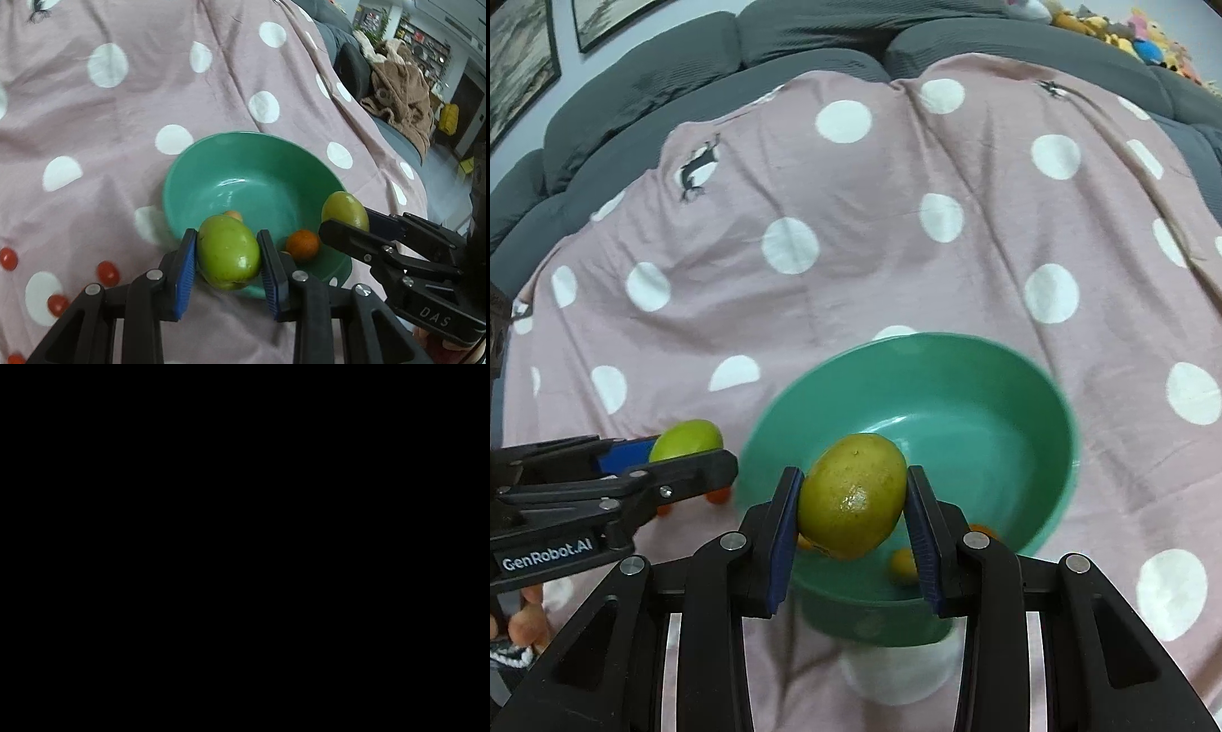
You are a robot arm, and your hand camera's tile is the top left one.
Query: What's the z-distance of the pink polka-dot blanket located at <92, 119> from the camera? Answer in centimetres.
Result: 26.5 cm
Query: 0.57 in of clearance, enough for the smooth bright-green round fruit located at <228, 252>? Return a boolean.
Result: false
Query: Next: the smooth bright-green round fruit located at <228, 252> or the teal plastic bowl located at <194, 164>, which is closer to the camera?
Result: the smooth bright-green round fruit
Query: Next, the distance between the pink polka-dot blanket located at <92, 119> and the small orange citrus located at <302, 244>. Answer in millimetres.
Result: 342 mm
